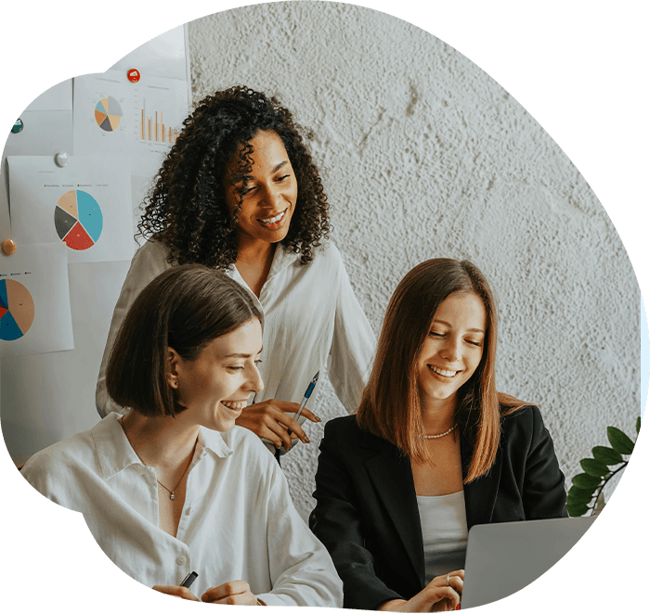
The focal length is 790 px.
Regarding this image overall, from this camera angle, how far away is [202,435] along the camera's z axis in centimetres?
181

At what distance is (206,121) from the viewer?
1.82 m

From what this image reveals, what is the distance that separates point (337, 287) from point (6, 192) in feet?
2.73

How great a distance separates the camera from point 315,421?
1.84 m

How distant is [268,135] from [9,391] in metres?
0.90

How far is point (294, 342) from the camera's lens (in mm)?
1835

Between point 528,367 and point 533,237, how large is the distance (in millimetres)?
303

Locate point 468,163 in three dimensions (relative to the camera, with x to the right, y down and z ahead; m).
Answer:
(0.33, -0.33, 1.84)

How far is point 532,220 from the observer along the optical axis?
1843 mm

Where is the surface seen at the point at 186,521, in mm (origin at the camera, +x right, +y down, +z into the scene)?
(-314, 487, 1790)

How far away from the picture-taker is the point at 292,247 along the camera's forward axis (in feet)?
6.04

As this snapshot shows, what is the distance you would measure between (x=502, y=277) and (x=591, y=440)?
1.44ft

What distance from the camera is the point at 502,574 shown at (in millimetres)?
1819

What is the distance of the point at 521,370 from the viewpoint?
5.99 ft

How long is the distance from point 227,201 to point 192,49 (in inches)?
15.8

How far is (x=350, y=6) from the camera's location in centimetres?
189

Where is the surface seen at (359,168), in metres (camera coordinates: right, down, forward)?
(0.08, -0.32, 1.84)

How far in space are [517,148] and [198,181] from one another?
0.75 meters
